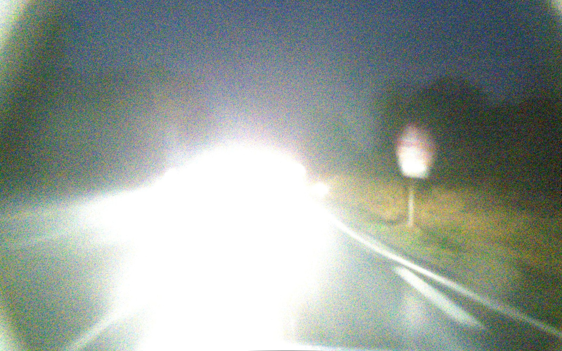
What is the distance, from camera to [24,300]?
5.74 meters

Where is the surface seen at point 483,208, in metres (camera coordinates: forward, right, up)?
(15.47, 6.49, -1.11)

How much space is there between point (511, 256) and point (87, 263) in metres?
8.29

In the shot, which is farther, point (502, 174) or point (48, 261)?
point (502, 174)

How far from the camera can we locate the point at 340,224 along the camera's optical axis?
1539 cm

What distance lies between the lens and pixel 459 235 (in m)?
12.8

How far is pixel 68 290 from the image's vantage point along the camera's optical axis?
646 centimetres

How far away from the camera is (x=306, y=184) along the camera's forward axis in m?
77.3

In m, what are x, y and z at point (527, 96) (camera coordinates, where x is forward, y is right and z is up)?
(13.43, 6.88, 2.06)

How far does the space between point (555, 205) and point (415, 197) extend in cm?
902

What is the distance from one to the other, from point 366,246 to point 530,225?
4.28 metres

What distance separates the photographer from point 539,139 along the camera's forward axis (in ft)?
43.4

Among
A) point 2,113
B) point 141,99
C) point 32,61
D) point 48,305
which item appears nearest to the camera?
point 48,305

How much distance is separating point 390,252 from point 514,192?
735 cm

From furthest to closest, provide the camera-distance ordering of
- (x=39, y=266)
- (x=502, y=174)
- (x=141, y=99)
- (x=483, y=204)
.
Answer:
(x=141, y=99)
(x=502, y=174)
(x=483, y=204)
(x=39, y=266)

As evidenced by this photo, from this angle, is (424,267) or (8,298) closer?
(8,298)

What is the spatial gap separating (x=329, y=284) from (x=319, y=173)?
70.3m

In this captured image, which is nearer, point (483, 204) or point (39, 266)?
point (39, 266)

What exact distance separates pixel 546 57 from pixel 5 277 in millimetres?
13367

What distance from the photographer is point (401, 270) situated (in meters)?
7.84

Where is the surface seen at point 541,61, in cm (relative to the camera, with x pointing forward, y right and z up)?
(1287, 699, 288)

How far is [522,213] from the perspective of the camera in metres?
12.9

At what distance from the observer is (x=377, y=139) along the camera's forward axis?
13858mm
